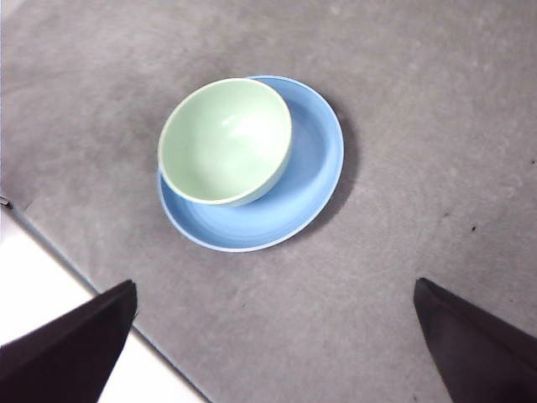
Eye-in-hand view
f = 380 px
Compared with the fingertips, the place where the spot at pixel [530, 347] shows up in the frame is lower.
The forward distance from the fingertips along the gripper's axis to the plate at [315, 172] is 0.26 m.
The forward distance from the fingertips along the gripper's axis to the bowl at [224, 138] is 0.31 m.
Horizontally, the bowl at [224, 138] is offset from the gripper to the left.
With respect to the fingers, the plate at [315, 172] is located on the right.
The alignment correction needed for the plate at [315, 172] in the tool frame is 0.04 m to the right and 0.04 m down.
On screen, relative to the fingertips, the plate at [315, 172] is higher.
